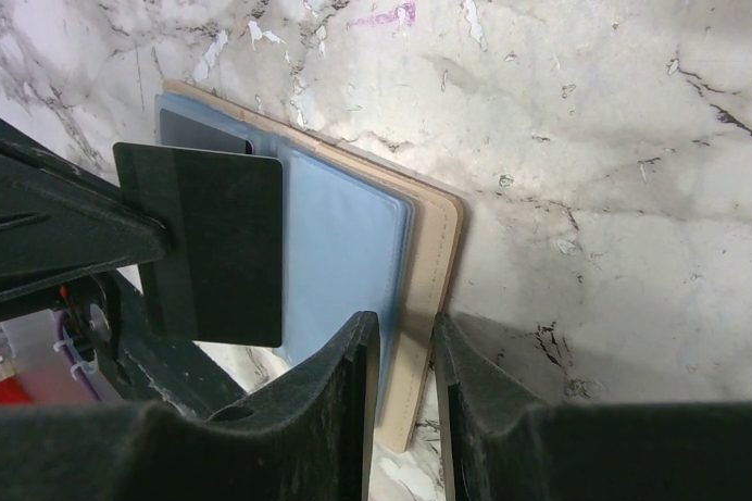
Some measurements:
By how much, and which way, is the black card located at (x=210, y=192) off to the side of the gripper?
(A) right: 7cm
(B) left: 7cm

B

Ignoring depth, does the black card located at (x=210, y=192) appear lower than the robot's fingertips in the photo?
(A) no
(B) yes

A

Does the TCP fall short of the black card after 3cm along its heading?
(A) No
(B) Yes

B

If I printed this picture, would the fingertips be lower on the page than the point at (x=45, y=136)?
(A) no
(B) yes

B

